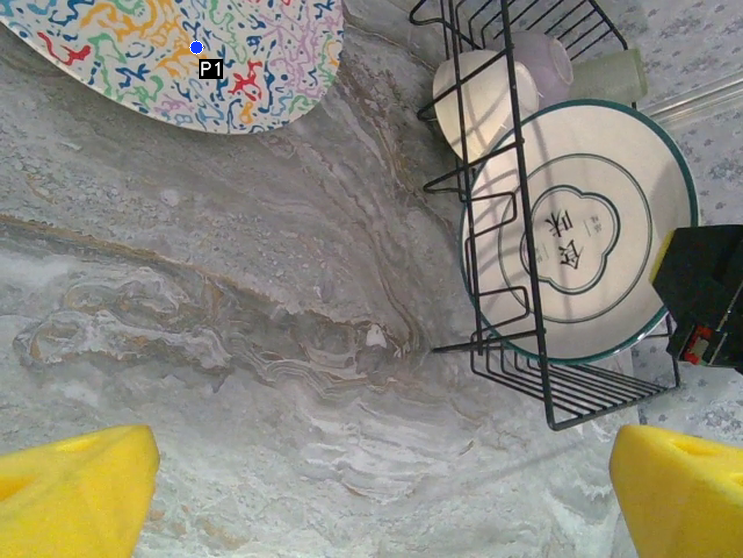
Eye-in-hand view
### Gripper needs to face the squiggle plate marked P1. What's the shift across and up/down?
Left by 0.114 metres and up by 0.081 metres

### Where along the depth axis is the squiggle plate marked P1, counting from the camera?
0.276 metres

